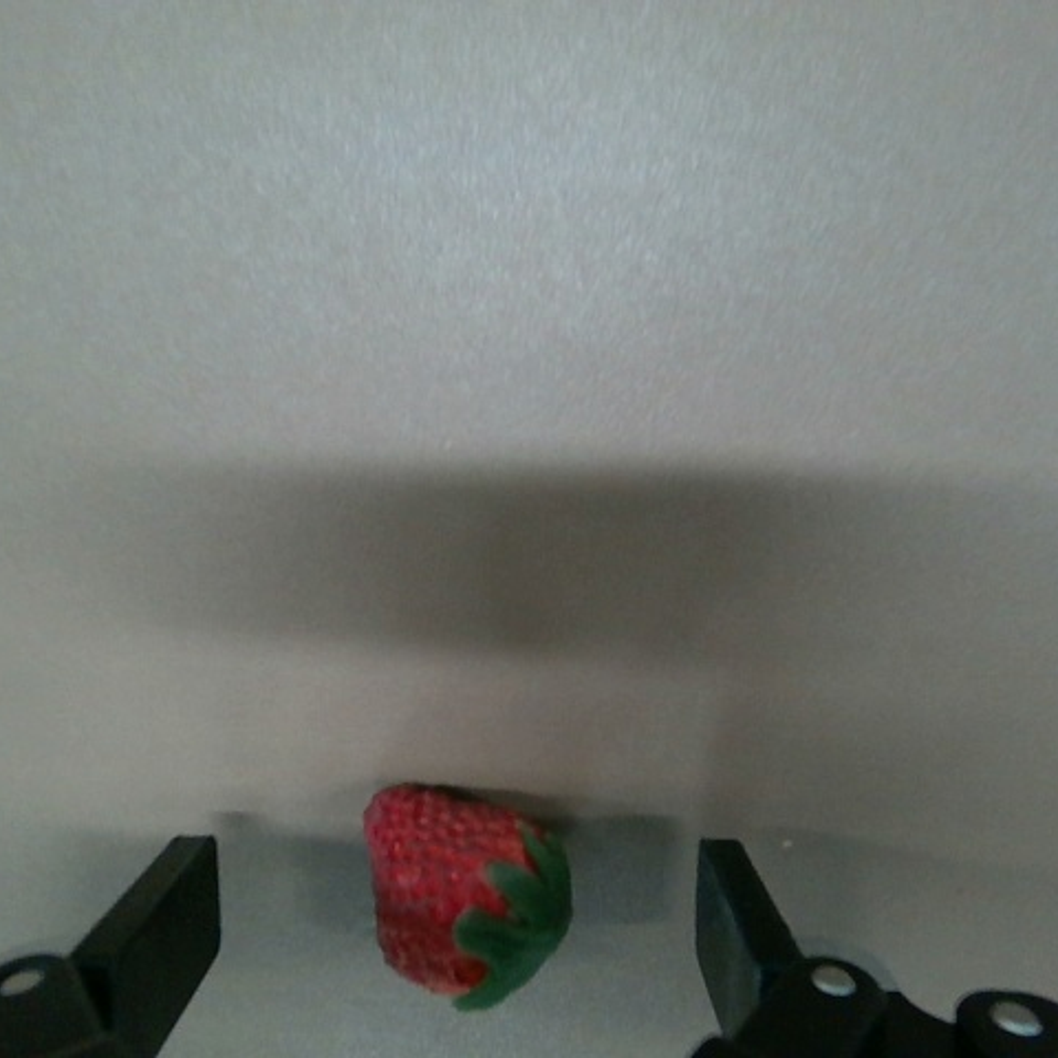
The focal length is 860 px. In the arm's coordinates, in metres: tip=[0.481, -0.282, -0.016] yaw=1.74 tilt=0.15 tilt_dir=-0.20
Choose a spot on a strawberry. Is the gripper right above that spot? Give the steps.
Strawberry: pixel (472, 891)
Where the gripper would land: (458, 861)
Offset right in the image ≈ 0.007 m
Offset up in the image ≈ 0.016 m, after correcting for the viewing angle (in raw pixels, the point is below the landing spot)
Image right, in the arm's axes = (cos(yaw), sin(yaw)) = (cos(1.74), sin(1.74)) = (-0.168, 0.986)
Image up, in the arm's axes = (-sin(yaw), cos(yaw)) = (-0.986, -0.168)
Move = offset right · image right + offset up · image up = 0.007 · (-0.168, 0.986) + 0.016 · (-0.986, -0.168) = (-0.017, 0.004) m
Goal = tip + move = (0.481, -0.282) + (-0.017, 0.004) = (0.464, -0.278) m
Distance to move = √((-0.017)² + 0.004²) = 0.017 m
Lined up (within 0.02 m)? 0.017 < 0.02, so yes
